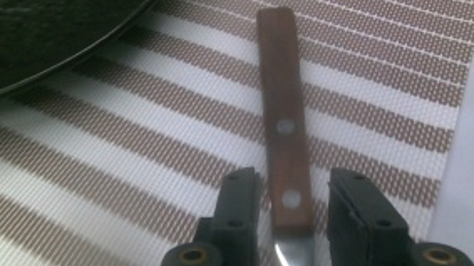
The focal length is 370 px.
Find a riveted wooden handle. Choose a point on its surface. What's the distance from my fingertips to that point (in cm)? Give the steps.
Where the fingertips would meet: pixel (289, 196), depth: about 11.2 cm
Riveted wooden handle: pixel (282, 94), depth: about 13.6 cm
Ahead = object depth - fingertip depth = 13.6 - 11.2 = 2.4 cm
Right of the fingertips: about -0.1 cm
Down from the fingertips: about -3.7 cm
Straight-line distance = sqrt(ahead^2 + right^2 + down^2) = sqrt(2.4^2 + (-0.1)^2 + (-3.7)^2) = 4.4 cm
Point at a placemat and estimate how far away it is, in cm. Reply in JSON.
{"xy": [62, 179], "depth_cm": 12.8}
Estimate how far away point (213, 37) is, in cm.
15.8
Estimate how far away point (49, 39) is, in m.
0.141
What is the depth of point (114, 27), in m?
0.128
